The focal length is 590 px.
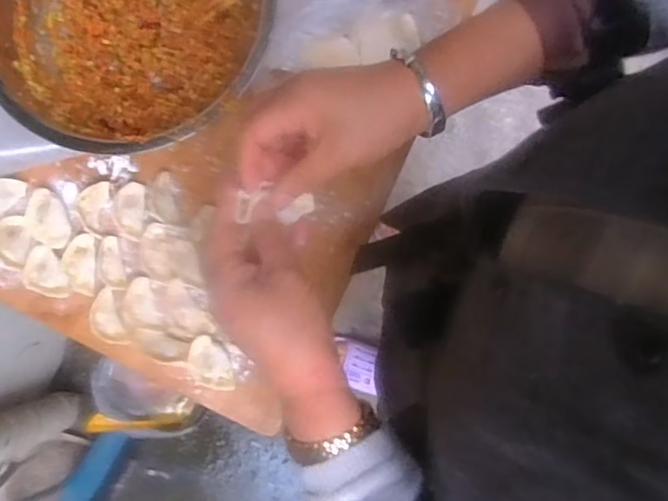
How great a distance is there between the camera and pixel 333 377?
1.177 feet

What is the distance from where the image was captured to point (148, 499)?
1.357 m

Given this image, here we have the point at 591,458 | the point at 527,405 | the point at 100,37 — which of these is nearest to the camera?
the point at 591,458

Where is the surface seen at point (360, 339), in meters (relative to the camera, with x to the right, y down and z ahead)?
(0.052, 0.203, 1.432)

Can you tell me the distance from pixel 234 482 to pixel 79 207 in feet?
3.338

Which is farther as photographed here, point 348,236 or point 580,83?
point 348,236

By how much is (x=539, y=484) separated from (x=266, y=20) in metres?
0.428

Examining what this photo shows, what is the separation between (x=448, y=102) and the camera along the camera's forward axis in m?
0.374

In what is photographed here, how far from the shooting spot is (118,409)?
108.4 centimetres

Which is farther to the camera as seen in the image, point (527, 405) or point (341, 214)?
point (341, 214)

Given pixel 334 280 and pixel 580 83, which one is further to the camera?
pixel 334 280

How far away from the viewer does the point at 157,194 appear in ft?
1.880

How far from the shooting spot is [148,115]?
0.552 m

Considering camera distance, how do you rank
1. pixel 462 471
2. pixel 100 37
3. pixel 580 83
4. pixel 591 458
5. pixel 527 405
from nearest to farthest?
pixel 591 458 < pixel 527 405 < pixel 462 471 < pixel 580 83 < pixel 100 37

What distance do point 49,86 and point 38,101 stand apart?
32 mm

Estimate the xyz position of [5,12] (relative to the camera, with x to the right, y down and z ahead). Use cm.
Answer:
(-32.0, -23.2, 52.3)

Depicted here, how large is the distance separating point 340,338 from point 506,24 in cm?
111.3

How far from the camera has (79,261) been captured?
1.848 ft

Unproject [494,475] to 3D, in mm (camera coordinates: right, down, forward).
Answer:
(66, 95, 273)

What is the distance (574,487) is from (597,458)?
15 millimetres

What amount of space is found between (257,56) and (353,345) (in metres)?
0.989

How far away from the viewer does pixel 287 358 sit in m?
0.357

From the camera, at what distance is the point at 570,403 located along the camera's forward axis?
23.9 cm
